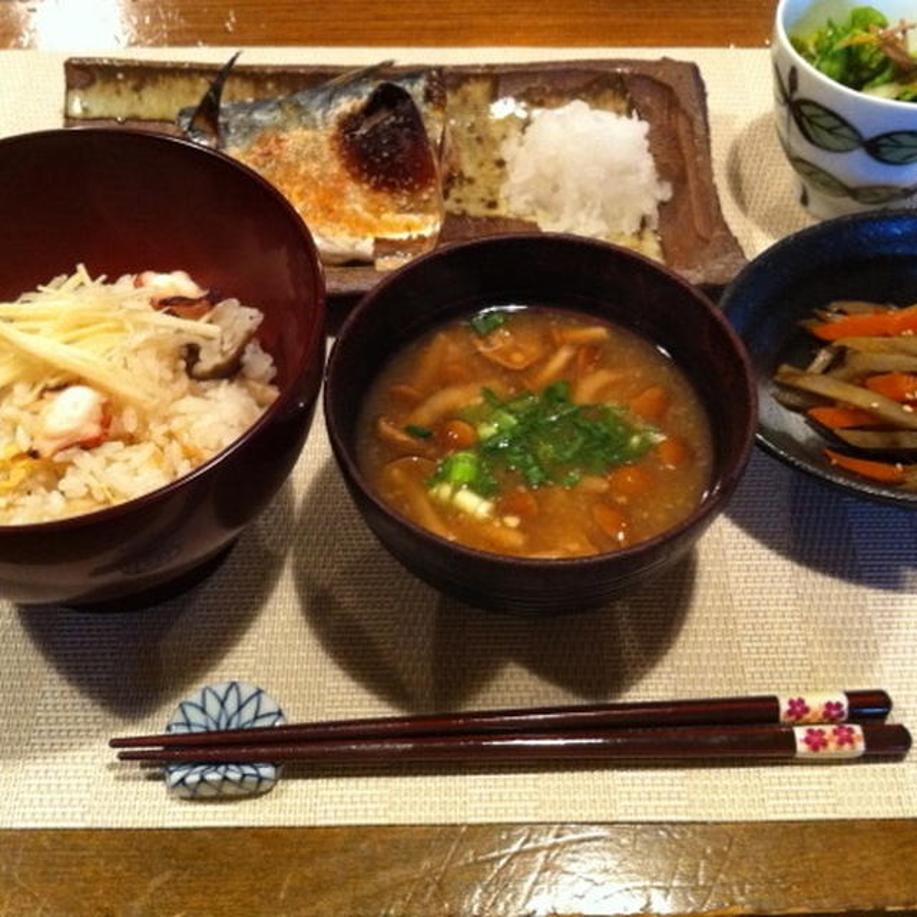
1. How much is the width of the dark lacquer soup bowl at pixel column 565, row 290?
Maybe 11.7 centimetres.
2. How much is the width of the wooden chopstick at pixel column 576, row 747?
Maybe 0.7 centimetres.
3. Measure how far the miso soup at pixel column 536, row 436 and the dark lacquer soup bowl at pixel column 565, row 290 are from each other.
Looks like 5.0 centimetres.
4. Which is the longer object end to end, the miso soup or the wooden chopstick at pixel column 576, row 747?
In real life, the wooden chopstick.
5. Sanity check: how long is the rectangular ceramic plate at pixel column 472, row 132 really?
close to 24.5 centimetres
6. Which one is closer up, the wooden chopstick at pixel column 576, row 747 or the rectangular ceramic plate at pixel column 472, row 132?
Pretty sure it's the wooden chopstick.
